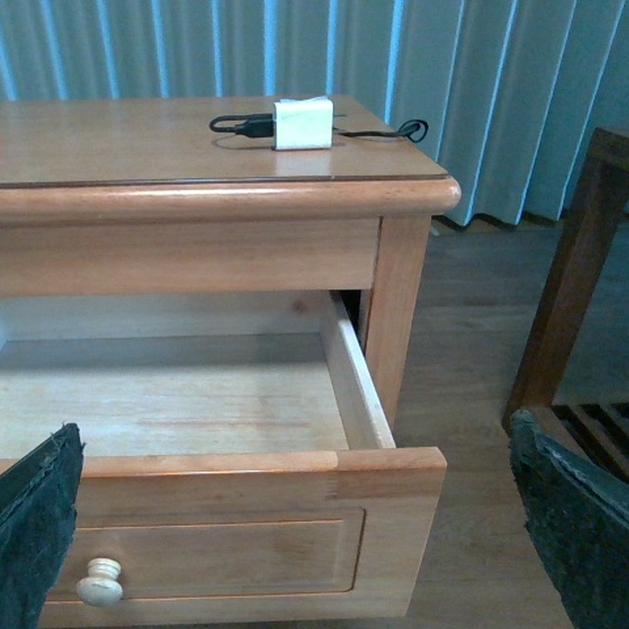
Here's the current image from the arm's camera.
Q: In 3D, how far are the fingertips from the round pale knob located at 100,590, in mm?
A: 219 millimetres
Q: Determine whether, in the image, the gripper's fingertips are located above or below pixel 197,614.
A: above
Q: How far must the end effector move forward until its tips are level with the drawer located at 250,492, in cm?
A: 10.6 centimetres
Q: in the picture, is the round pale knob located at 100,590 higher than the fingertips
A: no
